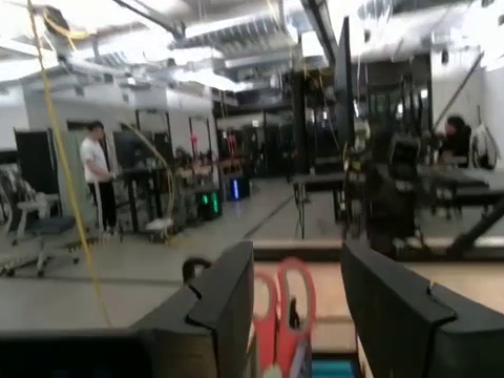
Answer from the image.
Judging by the wrist camera, the tool tip reaches alignment with the scissors at pixel column 282, row 299 by moving down.
The z-distance from the camera to the scissors at pixel column 282, row 299 is 0.319m.
